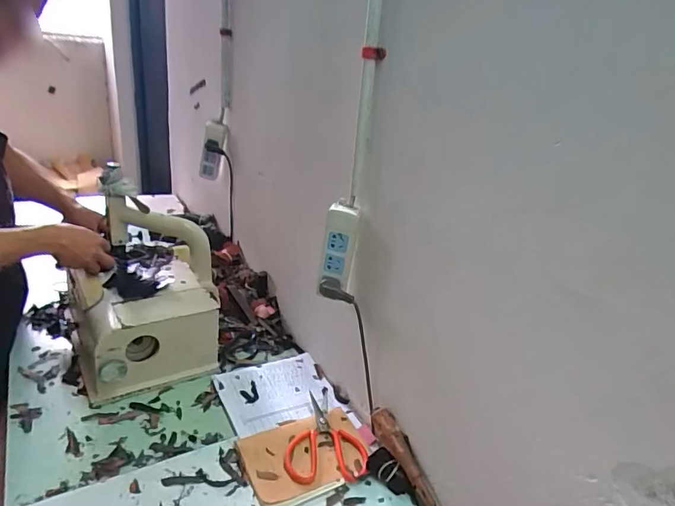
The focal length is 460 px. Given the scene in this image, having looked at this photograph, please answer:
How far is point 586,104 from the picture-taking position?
66.6 cm

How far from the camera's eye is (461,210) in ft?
2.31

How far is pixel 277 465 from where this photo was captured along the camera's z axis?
2.363 feet

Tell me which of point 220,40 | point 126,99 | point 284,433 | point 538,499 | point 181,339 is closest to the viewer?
point 538,499

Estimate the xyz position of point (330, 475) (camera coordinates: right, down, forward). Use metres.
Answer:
(-0.012, 0.350, 0.721)

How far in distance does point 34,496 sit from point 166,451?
0.586 feet

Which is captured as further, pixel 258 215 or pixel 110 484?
pixel 258 215

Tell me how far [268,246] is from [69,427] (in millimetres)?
647

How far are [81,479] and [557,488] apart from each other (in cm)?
64.4

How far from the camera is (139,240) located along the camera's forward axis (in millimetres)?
1007

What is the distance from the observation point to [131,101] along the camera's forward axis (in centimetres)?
252.1

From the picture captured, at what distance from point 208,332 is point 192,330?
34mm

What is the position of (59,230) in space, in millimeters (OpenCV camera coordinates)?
(-491, -39, 812)

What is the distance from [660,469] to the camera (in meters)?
0.41

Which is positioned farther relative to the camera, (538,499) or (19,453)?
(19,453)

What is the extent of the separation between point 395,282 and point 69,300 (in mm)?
731

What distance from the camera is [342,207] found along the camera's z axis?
0.74m

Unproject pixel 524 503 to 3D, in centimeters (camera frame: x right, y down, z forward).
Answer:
(22.7, 30.5, 55.8)

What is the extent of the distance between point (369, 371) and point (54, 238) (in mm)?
595

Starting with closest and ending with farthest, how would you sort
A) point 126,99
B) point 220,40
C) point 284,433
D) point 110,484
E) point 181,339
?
point 110,484 < point 284,433 < point 181,339 < point 220,40 < point 126,99

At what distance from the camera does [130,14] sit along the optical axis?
219.0cm

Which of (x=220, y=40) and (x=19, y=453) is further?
(x=220, y=40)

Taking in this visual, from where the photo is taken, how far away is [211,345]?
90.5 centimetres
